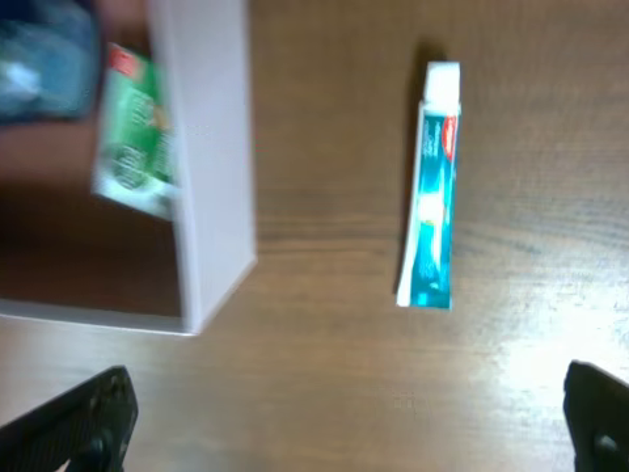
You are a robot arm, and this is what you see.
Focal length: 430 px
<question>How far laterally do the gripper fingers have to travel to be aligned with the teal packet @ x=425, y=273? Tell me briefly.</question>
<answer>Looks like 52 mm right.</answer>
<question>How far forward is the white cap, measured from the fingertips along where the gripper points? Tell me briefly.</question>
<answer>I'd say 156 mm.</answer>
<question>Relative to the hand, does the white cap fall on the left or right? Tell me briefly.</question>
<answer>Right, as far as I can tell.</answer>
<question>What do the fingertips have to move, sideways, up/down and forward/back, to reach the green packet @ x=134, y=169? Tell me briefly.</question>
<answer>Head 114 mm left, 6 mm up and 157 mm forward.</answer>
<question>Along the approach axis only, how far from the fingertips to the teal packet @ x=425, y=273? Tell me briefly.</question>
<answer>Still 155 mm.</answer>
